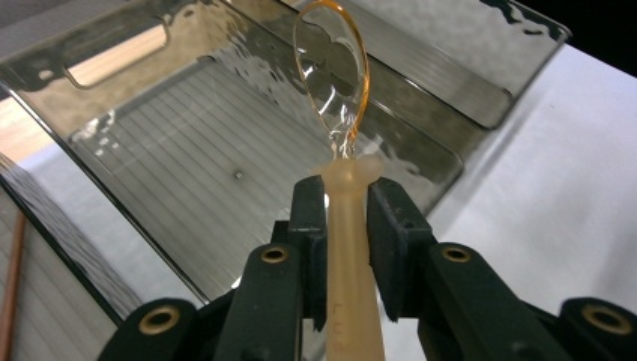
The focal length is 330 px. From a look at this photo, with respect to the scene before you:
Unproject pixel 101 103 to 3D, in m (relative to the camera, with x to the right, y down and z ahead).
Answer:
(-0.182, -0.066, 0.271)

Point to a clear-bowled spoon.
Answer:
(335, 97)

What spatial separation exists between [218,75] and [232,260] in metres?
0.183

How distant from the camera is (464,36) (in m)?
0.329

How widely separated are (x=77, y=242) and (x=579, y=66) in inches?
19.70

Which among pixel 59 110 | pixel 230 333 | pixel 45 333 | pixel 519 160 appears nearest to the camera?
pixel 230 333

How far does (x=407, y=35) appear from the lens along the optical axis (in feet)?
1.207

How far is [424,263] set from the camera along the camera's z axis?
0.240 feet

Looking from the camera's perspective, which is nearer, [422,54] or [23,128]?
[23,128]

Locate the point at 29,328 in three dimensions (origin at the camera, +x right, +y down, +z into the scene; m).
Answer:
(-0.177, 0.090, 0.199)

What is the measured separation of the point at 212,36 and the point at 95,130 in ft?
0.434

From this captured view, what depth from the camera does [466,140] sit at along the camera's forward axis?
0.222 m

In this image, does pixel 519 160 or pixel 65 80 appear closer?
pixel 65 80

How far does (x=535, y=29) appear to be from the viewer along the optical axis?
0.283 meters

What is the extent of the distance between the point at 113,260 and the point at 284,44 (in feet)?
0.643

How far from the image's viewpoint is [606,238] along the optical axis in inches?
10.35

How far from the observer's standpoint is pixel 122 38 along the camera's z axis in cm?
25.8

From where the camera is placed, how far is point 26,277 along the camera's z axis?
0.213m
